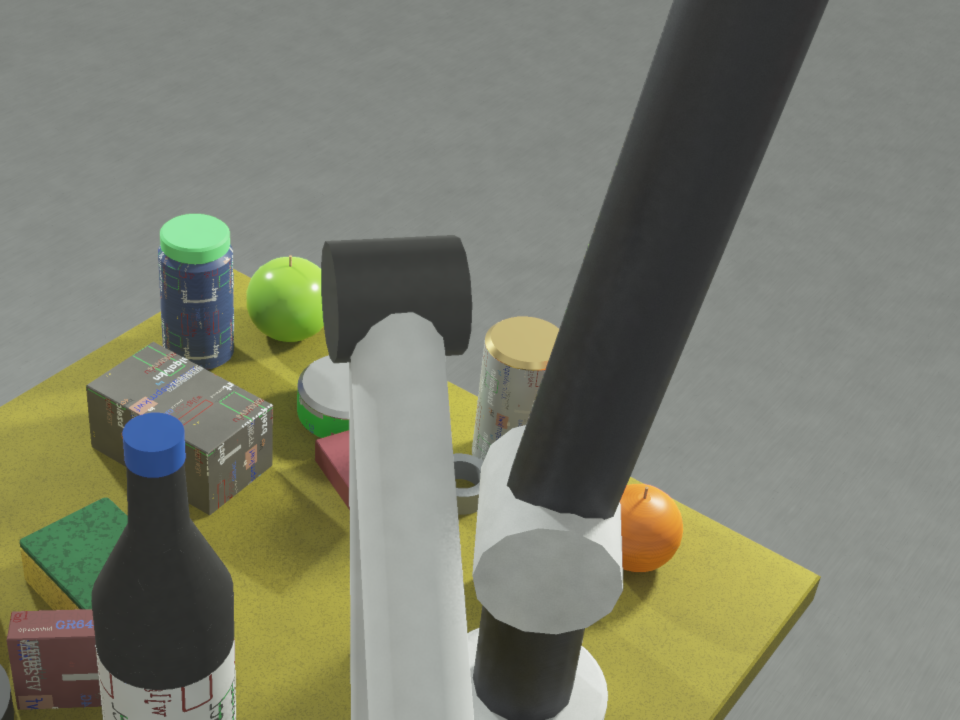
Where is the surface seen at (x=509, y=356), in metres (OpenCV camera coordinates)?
(0.022, -0.003, 1.097)

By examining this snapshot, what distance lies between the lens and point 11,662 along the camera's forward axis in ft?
3.023

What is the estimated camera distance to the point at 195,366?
1.146m

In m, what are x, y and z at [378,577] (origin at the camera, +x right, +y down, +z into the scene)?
(-0.041, 0.089, 0.594)

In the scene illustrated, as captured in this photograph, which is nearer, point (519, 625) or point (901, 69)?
point (519, 625)

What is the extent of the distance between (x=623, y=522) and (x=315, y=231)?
5.720ft

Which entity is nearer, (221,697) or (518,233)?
(221,697)

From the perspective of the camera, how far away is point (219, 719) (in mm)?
830

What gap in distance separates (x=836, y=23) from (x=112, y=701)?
3.263 metres

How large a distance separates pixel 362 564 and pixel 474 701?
0.368m

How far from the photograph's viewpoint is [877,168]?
3113 mm

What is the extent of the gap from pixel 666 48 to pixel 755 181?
2.408 m

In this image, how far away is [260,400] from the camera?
3.676ft

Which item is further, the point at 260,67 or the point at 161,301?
the point at 260,67

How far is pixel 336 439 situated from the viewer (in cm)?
115.5

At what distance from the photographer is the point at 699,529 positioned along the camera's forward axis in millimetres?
1144

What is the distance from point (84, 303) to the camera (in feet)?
8.140
